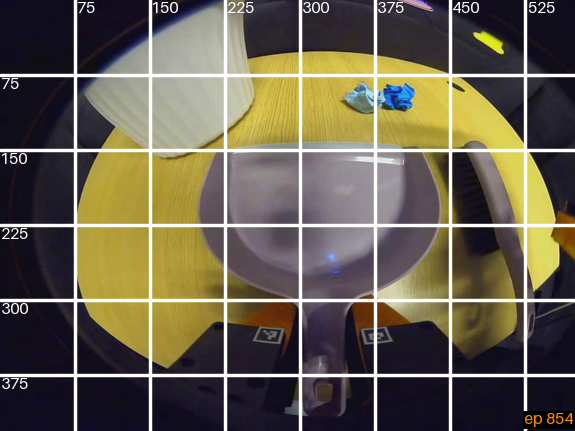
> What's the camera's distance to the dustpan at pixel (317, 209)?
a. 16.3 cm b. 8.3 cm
a.
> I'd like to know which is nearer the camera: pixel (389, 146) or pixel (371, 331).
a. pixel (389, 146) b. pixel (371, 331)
b.
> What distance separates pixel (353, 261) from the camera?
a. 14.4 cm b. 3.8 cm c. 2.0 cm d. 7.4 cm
a.
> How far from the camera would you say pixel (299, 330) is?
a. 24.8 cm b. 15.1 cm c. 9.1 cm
c.
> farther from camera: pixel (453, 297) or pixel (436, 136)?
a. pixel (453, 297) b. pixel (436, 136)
b.
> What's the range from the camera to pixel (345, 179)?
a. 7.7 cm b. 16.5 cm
b.
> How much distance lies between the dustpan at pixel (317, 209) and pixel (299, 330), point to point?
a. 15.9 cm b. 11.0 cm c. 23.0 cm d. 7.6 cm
b.
